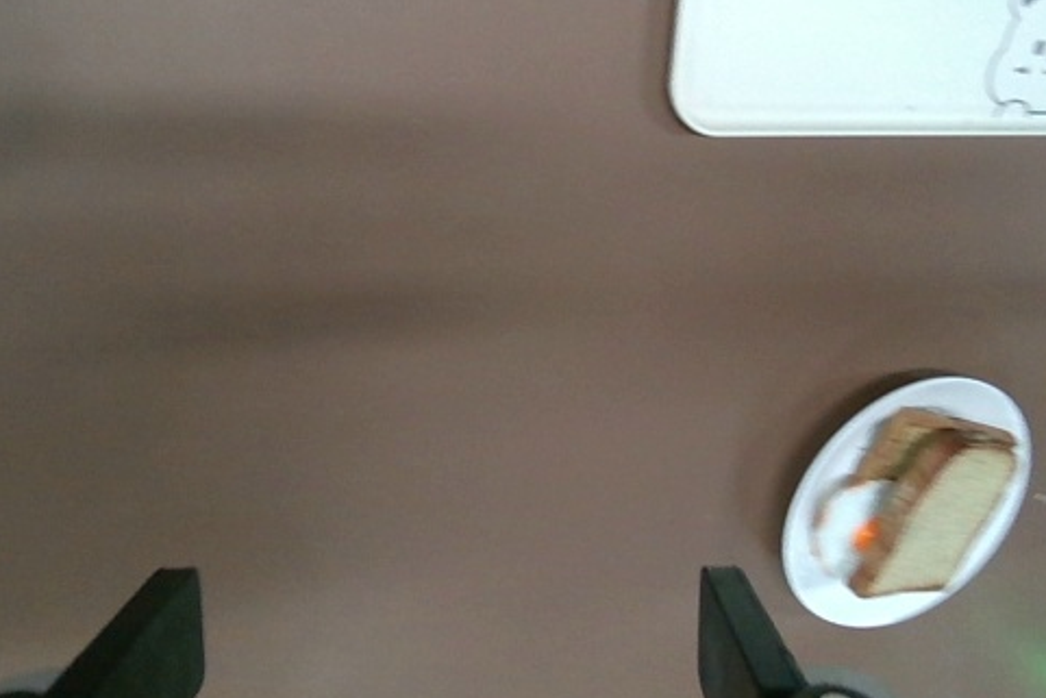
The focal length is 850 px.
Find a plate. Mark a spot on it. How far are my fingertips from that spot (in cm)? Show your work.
Where the fingertips would meet: at (454, 584), depth ≈ 16.4 cm
Plate: at (957, 396), depth ≈ 63.2 cm
Forward = object depth − fingertip depth = 63.2 − 16.4 = 46.8 cm
Right of the fingertips ≈ 35.1 cm
Down from the fingertips ≈ 3.7 cm
Distance = √(forward² + right² + down²) = √(46.8² + 35.1² + 3.7²) = 58.6 cm
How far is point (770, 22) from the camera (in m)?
0.515
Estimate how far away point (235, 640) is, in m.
0.540
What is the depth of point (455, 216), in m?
0.496
